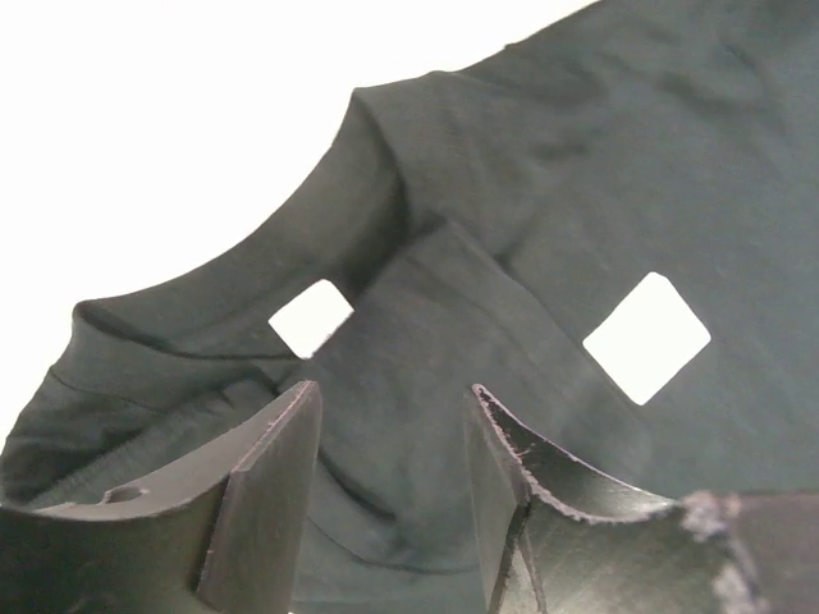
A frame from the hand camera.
[request] Tell me how much farther the gripper must advance to line up with the black cloth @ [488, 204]. I need it in mm.
[reply] The black cloth: 90 millimetres.
[request] How much left-right adjustment before the fingers are lined up with the black cloth? I need it in mm.
[reply] 38 millimetres right or so.
[request] gripper has to go right for the small white neck label @ [653, 335]? Write 1 for yes and 0 for no.
[reply] 1
[request] How far in front of the tool tip does the small white neck label @ [653, 335] sit along the gripper's pointing direction, ignoring sideways offset? I need it in mm.
[reply] Something like 72 millimetres.
